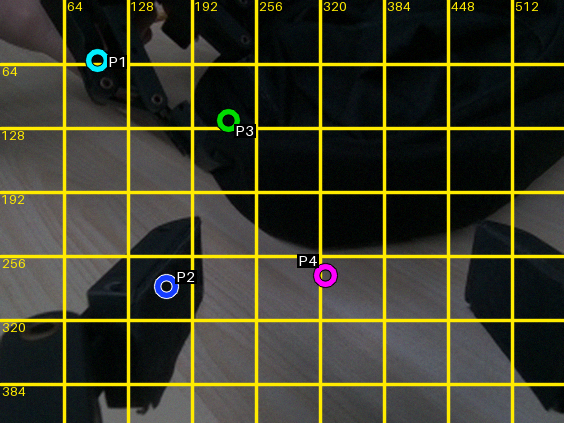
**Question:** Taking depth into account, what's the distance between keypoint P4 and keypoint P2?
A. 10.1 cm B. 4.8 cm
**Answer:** A

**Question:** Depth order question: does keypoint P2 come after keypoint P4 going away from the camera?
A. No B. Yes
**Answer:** A

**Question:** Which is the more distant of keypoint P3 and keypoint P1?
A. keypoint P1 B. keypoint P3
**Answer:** B

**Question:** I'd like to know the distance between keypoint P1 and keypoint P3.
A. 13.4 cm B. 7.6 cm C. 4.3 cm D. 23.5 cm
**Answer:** B

